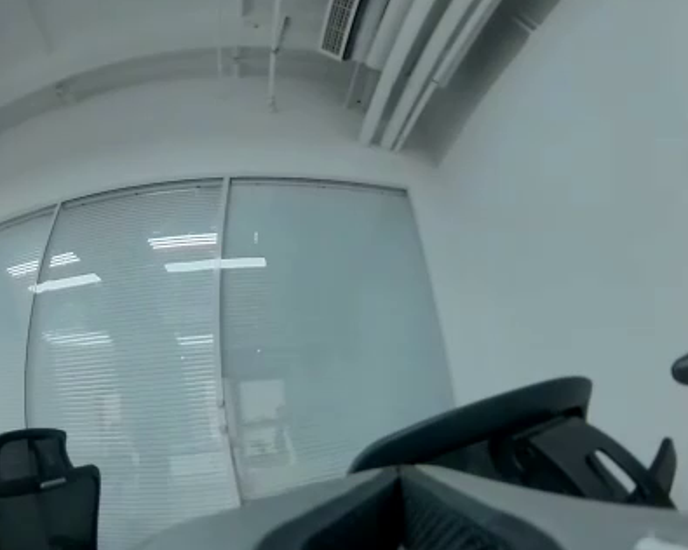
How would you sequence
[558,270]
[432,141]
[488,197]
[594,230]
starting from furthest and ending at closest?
1. [432,141]
2. [488,197]
3. [558,270]
4. [594,230]

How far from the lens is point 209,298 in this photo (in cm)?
114.7

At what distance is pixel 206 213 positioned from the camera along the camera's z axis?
52.55 inches

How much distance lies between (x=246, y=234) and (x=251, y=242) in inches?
2.29

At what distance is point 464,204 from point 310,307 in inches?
43.43

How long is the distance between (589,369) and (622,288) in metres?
0.34

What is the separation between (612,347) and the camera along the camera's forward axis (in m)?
0.62

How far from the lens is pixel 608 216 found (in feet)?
2.26

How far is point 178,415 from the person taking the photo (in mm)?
903

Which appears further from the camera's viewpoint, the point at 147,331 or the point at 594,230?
the point at 147,331

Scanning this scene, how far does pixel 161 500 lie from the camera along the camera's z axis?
72.5 cm

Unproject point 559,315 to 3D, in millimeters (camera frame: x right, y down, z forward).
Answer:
(878, 126, 858)

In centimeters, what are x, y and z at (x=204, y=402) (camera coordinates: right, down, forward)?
(-58.8, 48.8, 94.6)

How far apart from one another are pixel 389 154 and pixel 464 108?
57.1 cm

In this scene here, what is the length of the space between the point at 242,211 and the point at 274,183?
0.25m

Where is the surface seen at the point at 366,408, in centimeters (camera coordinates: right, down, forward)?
(8.9, 58.2, 105.1)

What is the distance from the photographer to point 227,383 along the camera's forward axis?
1.00 metres

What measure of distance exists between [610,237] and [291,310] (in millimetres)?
1321

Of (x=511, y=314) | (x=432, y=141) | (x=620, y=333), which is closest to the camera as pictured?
(x=620, y=333)

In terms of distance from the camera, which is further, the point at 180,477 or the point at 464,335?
the point at 464,335

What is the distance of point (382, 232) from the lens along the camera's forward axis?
58.89 inches

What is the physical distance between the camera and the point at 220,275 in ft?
3.94

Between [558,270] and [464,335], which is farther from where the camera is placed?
[464,335]
